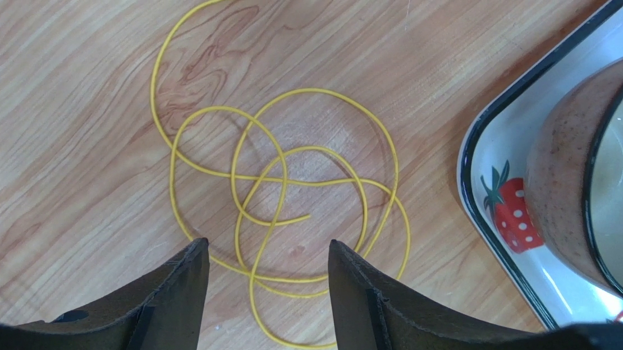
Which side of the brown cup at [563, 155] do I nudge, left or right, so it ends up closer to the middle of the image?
right
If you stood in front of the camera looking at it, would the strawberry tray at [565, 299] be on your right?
no
